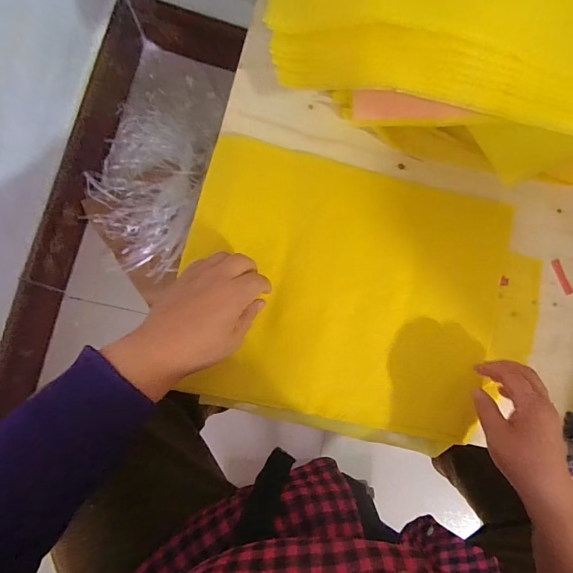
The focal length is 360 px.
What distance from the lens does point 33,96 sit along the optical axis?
0.689m

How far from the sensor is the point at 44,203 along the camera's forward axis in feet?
2.429

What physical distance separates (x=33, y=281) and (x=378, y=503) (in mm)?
799

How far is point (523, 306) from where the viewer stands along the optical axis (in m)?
0.406

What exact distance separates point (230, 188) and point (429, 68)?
238 mm

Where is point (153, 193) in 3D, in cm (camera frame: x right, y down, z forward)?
(-26.7, -18.8, 84.0)

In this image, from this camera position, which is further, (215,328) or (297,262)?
(297,262)

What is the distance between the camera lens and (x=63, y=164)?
0.774 metres

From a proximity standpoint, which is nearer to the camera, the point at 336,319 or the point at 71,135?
the point at 336,319

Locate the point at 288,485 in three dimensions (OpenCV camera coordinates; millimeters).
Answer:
(4, 205, 352)

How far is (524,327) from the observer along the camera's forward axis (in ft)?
1.305

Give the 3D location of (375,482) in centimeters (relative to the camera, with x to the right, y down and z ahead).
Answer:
(20.2, 43.8, 73.7)

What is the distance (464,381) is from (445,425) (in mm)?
55

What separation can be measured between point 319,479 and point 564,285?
38.4 centimetres

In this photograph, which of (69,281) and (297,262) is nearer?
(297,262)

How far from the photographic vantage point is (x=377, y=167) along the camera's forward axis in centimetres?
44.9

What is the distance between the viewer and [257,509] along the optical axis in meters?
0.328

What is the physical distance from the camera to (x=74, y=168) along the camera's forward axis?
31.57 inches

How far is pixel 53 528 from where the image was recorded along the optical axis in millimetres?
295

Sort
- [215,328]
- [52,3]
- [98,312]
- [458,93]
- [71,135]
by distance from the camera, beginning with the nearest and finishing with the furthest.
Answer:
[458,93] → [215,328] → [52,3] → [71,135] → [98,312]

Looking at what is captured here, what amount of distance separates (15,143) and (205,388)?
539 mm

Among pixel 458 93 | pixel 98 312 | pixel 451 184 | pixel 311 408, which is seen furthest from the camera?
pixel 98 312

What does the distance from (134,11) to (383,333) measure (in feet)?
2.950
